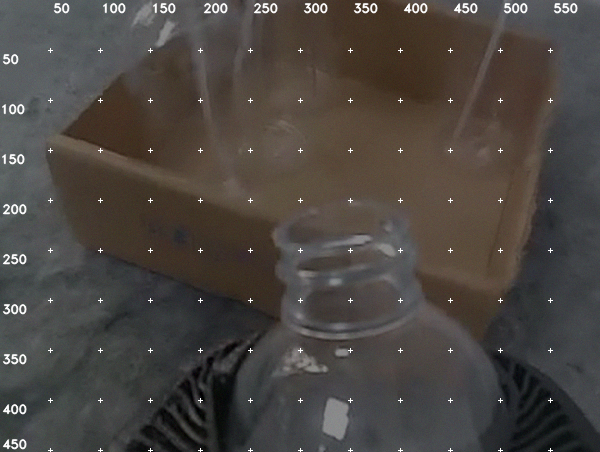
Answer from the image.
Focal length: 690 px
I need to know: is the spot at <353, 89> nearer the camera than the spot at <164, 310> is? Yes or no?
no
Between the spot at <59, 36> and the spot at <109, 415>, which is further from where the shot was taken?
the spot at <59, 36>
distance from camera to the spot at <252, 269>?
0.249 metres
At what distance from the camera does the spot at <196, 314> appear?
0.259 metres
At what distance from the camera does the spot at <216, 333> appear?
0.253 metres
